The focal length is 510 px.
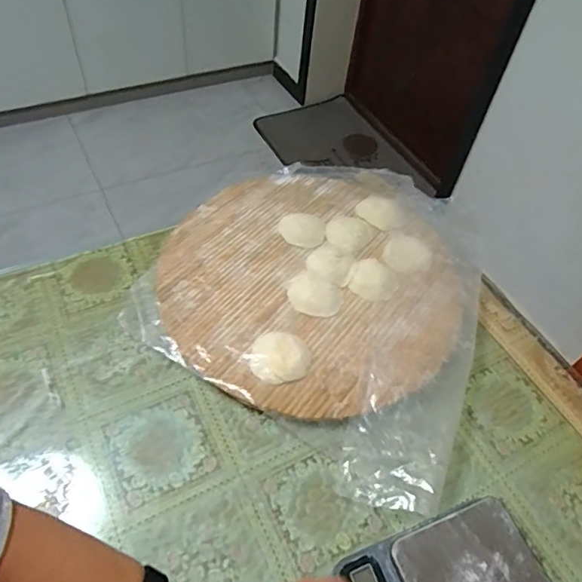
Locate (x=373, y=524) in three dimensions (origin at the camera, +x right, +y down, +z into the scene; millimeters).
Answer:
(83, 234, 517)

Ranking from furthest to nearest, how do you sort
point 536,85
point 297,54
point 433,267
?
point 297,54 → point 536,85 → point 433,267

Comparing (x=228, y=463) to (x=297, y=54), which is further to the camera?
(x=297, y=54)

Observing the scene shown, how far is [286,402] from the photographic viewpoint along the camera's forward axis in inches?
22.42

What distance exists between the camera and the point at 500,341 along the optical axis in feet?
2.19

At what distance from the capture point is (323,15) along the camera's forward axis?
6.816 ft

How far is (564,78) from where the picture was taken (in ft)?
4.10

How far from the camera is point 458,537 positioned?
47.0 centimetres

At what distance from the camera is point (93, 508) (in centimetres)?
50.1

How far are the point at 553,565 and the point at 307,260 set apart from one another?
0.43 meters

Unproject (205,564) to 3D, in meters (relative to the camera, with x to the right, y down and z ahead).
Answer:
(-0.080, 0.255, 0.482)

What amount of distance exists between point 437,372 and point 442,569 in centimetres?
20.8

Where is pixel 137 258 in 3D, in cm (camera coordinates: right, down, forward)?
(-21.0, -4.5, 69.3)

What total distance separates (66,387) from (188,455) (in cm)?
16.0

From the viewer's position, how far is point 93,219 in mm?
1671

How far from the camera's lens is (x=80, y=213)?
1639mm

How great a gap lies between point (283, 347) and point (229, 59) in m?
2.13

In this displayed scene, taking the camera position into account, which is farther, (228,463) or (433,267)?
(433,267)

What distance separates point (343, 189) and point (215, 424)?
41.9 cm

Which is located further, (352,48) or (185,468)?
(352,48)

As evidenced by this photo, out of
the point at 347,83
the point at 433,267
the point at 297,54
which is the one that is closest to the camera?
the point at 433,267

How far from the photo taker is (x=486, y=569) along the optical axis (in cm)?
45.7

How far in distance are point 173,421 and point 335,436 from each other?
17.9cm
